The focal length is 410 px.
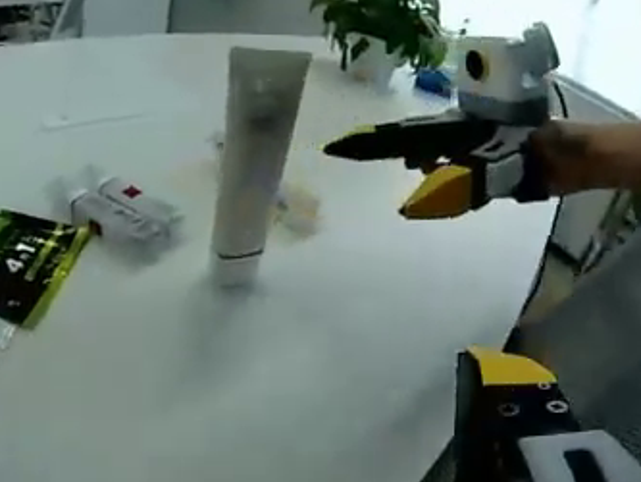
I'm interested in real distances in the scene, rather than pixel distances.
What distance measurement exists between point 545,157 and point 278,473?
11.09 inches

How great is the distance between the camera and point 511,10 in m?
1.985

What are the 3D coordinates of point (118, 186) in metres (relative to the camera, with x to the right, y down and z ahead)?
(-0.186, -0.048, 0.341)

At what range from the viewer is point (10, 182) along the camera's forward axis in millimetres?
337

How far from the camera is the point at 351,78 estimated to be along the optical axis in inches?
42.00

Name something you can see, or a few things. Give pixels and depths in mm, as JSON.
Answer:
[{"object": "sachets", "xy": [0, 259], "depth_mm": 255}, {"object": "white tube", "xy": [251, 166], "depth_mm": 264}, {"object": "small box", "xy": [128, 211], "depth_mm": 318}]

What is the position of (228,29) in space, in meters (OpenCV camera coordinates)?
(-0.756, -1.858, 3.190)

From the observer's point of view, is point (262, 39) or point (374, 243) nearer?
point (374, 243)

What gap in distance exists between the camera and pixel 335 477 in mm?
223

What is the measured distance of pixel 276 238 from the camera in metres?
0.397

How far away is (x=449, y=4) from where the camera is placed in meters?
2.185

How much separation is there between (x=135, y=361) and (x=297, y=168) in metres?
0.349

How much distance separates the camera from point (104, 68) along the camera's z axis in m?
0.706

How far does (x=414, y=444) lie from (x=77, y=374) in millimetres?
228

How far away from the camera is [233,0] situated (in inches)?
119.22

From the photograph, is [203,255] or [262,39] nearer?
[203,255]

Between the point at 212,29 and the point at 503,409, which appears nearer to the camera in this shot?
the point at 503,409

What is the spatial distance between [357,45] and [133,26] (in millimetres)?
2388
